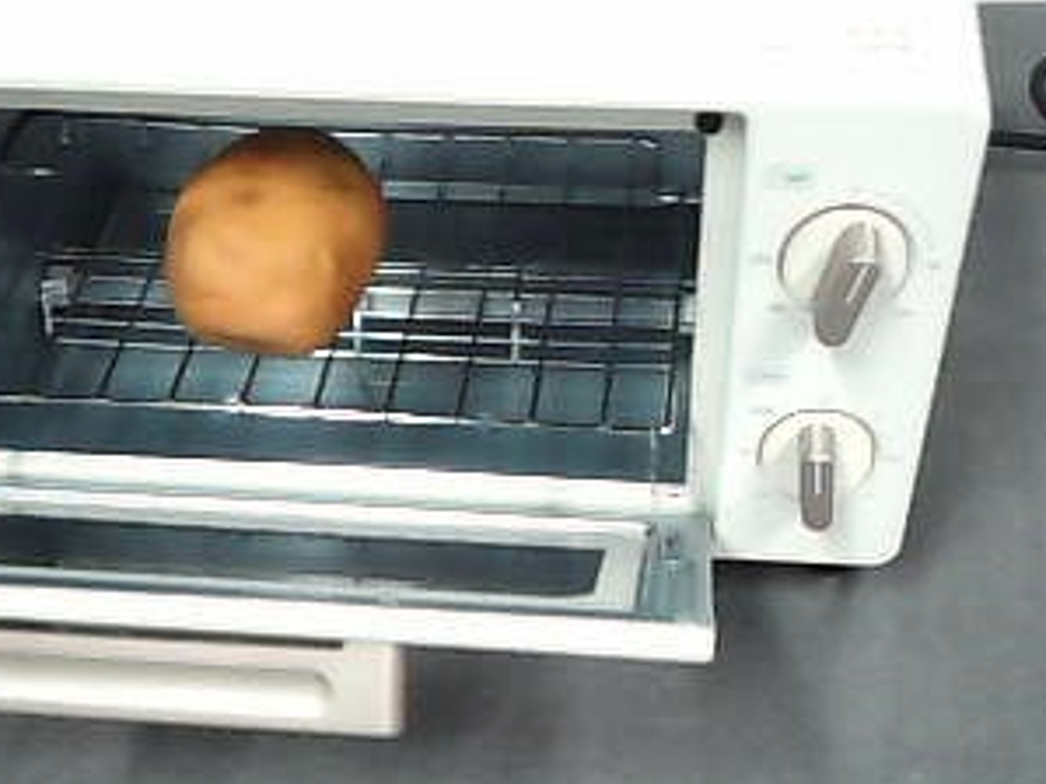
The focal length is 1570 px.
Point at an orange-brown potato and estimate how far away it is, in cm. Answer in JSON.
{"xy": [281, 222], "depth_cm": 48.1}
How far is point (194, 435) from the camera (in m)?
0.591
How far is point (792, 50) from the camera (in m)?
0.429
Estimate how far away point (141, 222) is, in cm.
63.8
